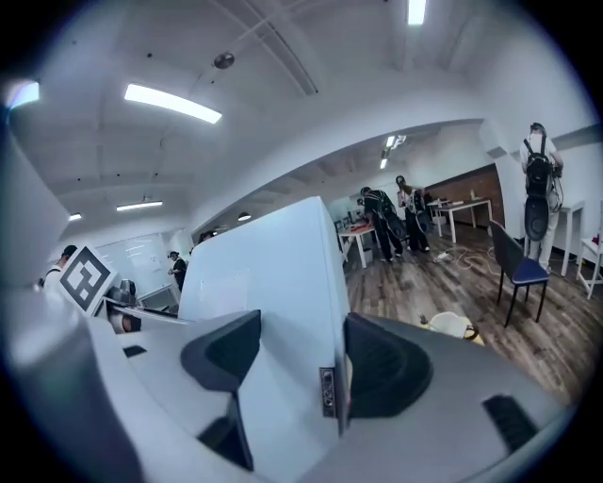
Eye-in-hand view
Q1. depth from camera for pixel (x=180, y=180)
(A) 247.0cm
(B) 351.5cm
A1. (B)

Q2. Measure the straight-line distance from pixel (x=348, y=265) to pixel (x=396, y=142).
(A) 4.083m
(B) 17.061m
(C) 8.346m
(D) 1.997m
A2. (A)

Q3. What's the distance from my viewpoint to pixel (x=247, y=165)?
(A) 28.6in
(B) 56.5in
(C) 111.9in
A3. (C)

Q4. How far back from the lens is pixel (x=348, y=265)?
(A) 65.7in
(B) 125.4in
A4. (B)

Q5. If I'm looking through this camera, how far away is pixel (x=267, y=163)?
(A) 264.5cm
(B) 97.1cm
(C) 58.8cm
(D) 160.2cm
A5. (A)

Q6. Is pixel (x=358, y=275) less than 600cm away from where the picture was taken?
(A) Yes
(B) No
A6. (A)

